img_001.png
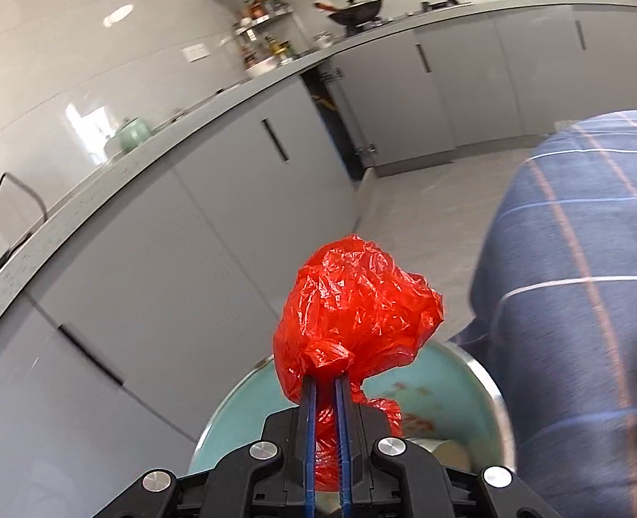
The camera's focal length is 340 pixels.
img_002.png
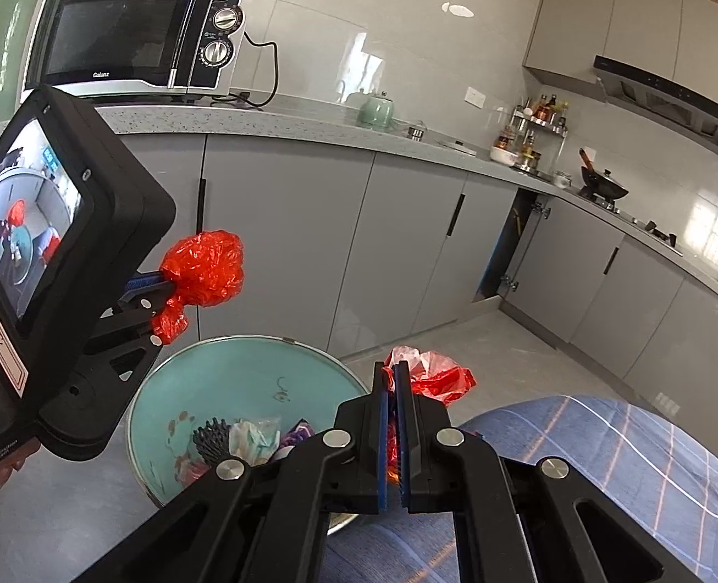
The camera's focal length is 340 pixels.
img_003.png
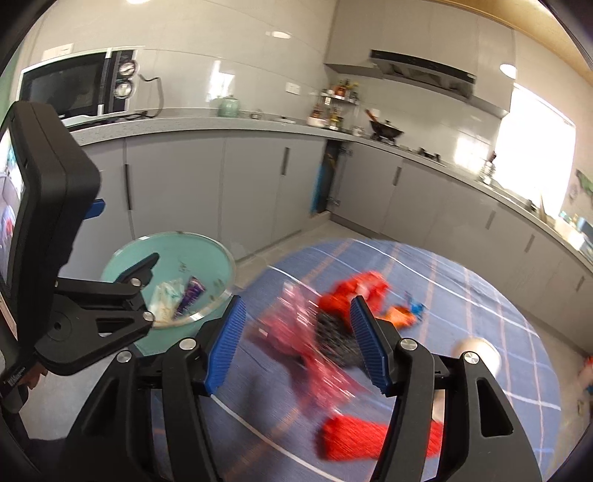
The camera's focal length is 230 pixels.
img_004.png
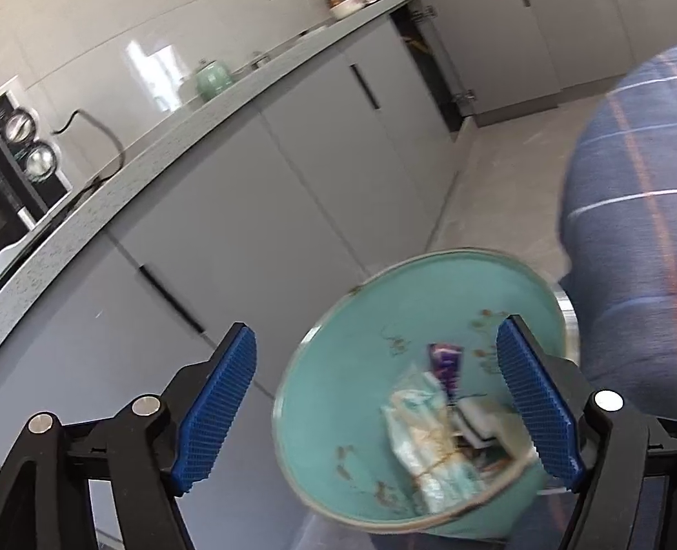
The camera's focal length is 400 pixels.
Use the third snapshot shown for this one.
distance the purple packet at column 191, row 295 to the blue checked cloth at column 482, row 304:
58.3 cm
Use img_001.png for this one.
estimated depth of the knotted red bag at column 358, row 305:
12.6 cm
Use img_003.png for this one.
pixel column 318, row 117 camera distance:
200.4 cm
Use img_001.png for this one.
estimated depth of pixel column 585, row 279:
17.1 cm
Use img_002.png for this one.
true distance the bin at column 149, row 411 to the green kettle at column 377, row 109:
129.6 cm
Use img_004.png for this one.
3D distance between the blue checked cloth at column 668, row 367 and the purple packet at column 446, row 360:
25.3 cm
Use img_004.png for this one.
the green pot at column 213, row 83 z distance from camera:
120.3 cm
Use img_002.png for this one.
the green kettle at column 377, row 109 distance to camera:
121.4 cm
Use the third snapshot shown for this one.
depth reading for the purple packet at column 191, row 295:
41.8 cm
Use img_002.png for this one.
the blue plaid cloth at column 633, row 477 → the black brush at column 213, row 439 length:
45.9 cm
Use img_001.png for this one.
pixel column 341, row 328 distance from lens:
12.2 cm
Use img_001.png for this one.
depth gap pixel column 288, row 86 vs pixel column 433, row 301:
101.1 cm
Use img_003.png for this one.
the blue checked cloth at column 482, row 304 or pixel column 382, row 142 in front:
The blue checked cloth at column 482, row 304
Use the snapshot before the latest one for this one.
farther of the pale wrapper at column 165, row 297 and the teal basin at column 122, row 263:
The pale wrapper
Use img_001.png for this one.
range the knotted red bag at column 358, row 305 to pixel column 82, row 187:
123.1 cm
